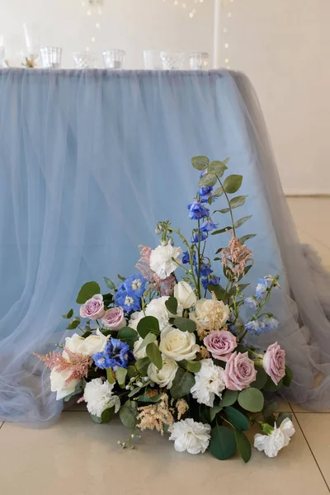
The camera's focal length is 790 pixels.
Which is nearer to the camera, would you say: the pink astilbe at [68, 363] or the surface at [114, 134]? The pink astilbe at [68, 363]
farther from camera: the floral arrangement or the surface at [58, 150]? The surface at [58, 150]
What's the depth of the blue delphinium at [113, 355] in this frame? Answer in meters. Approximately 1.52 m
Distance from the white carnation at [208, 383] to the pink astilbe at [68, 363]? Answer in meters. Approximately 0.28 m
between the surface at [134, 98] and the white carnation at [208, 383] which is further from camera The surface at [134, 98]
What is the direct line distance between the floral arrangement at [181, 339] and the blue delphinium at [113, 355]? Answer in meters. Approximately 0.14 m
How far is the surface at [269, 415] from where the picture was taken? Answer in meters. Approximately 1.52 m
